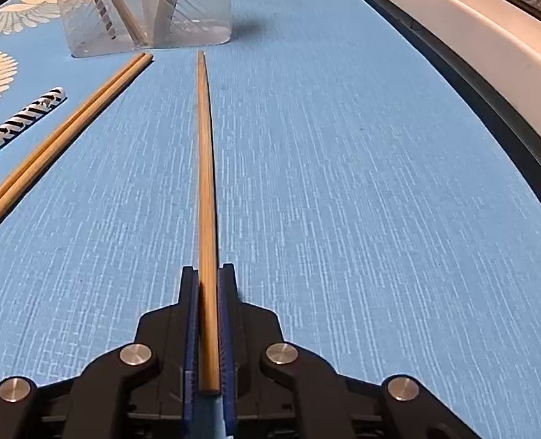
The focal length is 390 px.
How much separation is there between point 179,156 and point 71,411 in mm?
142

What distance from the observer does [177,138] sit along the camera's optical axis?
0.637 ft

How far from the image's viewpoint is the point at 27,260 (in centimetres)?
13.2

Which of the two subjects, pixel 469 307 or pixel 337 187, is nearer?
pixel 469 307

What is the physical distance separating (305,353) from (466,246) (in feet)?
0.327

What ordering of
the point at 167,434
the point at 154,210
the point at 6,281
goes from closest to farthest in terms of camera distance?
the point at 167,434, the point at 6,281, the point at 154,210

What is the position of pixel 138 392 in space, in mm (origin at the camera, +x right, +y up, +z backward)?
(-25, -36, -71)

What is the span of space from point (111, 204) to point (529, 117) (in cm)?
22.8

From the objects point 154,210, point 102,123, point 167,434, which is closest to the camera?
point 167,434

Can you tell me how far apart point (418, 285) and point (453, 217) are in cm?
4.3

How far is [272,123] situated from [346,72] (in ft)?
0.278

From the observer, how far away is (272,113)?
0.214 meters

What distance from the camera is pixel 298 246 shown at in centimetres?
14.8

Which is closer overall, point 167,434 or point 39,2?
point 167,434

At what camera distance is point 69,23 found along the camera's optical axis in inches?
10.54

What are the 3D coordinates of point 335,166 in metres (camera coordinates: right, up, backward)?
(0.031, 0.024, -0.181)

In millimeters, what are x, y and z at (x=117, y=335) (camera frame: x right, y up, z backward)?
(-48, -39, -116)

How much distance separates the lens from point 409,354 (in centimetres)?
11.8

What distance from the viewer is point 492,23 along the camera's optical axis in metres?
0.207

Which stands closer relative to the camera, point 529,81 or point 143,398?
point 143,398

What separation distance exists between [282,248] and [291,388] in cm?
7.5

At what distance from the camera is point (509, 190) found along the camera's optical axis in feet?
0.568

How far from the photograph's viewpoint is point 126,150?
186mm
